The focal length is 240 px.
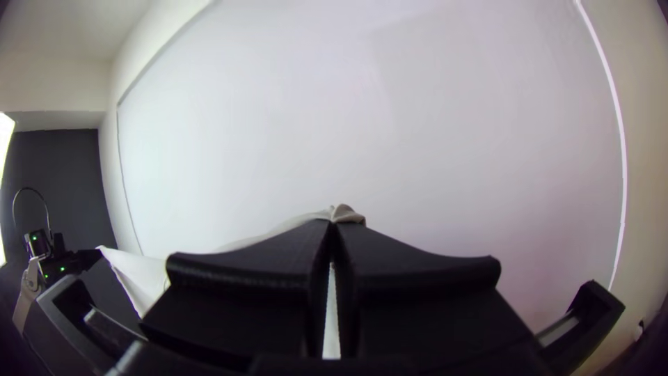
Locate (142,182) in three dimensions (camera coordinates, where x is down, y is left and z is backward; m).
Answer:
(0.094, 0.773, -0.741)

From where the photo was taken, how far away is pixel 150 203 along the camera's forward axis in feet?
2.392

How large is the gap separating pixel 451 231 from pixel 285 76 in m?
0.454

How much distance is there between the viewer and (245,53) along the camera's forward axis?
1.622 feet

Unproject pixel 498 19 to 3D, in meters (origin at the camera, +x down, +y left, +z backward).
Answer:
(-0.267, -0.317, -0.316)

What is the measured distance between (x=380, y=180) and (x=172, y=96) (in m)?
0.658

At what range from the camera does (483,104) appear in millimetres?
364

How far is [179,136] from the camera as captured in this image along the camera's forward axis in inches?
24.09

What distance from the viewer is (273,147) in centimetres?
50.5

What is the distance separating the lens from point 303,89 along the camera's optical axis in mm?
457

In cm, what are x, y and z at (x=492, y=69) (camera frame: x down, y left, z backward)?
(-16.4, -29.2, -34.2)

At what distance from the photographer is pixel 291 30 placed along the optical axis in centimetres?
44.8

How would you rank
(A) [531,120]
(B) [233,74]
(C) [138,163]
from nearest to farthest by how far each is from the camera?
1. (A) [531,120]
2. (B) [233,74]
3. (C) [138,163]

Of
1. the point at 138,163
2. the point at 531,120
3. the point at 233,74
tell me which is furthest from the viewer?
the point at 138,163

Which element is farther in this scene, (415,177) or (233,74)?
(233,74)

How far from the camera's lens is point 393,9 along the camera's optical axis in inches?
14.92

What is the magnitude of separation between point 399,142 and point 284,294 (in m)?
0.411

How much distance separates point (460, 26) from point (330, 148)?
351 millimetres

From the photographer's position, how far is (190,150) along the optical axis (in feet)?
1.963

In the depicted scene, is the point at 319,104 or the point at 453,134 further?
the point at 319,104

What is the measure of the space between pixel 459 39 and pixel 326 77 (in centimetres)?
26.5

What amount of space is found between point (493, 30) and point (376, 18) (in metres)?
0.231

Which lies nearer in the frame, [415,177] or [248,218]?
[415,177]
